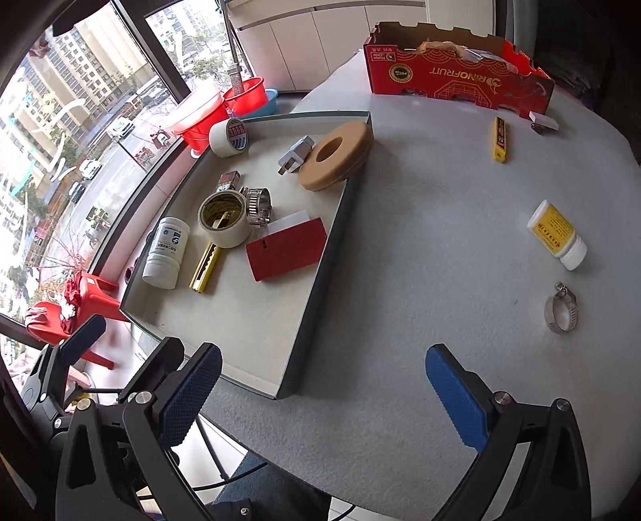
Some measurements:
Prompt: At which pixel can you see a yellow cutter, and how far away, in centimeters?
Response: (x=499, y=139), 20.8 cm

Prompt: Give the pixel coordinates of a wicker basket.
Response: I don't see any wicker basket in this image.

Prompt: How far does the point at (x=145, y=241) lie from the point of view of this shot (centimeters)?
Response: 114.6 cm

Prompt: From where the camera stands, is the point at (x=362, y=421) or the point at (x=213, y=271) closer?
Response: the point at (x=362, y=421)

